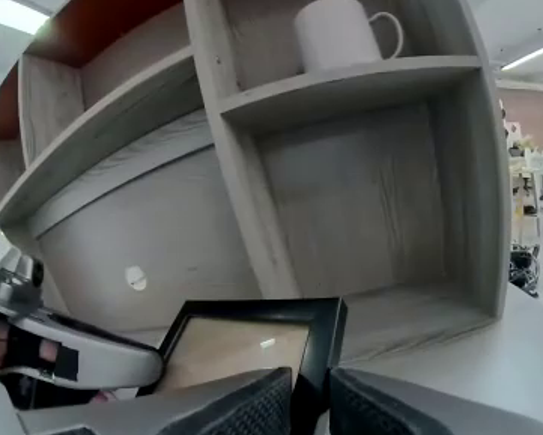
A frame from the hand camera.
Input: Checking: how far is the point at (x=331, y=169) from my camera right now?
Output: 30.8cm
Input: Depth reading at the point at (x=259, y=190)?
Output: 26.0cm
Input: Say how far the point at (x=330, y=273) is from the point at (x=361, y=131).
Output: 21.2cm
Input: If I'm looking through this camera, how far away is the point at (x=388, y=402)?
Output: 5.5cm
